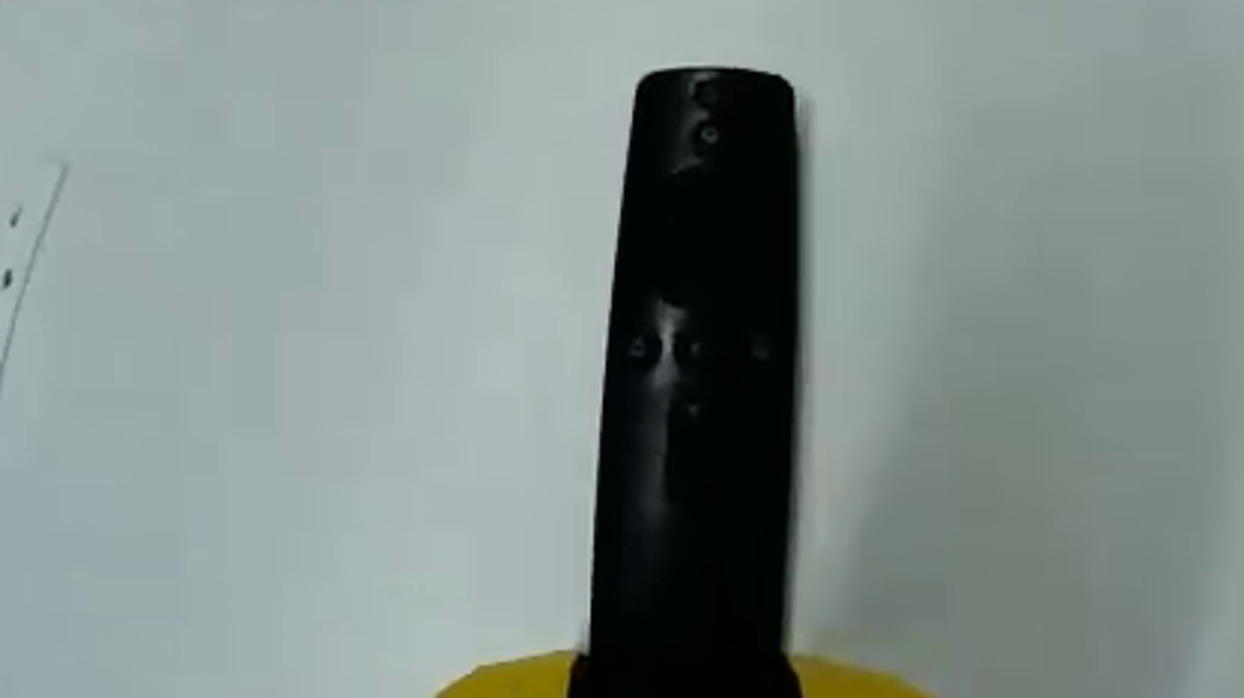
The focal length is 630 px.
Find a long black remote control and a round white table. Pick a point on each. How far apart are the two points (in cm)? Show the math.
Long black remote control: pixel (693, 416), depth ≈ 11.3 cm
Round white table: pixel (305, 171), depth ≈ 15.4 cm
Offset across the image ≈ 13.0 cm
Depth offset = 15.4 − 11.3 = 4.1 cm
Total distance = √(offset across the image² + depth offset²) = √(13.0² + 4.1²) = 13.6 cm
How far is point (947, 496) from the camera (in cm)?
12.9
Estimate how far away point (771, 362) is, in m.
0.119
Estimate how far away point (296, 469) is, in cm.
13.6
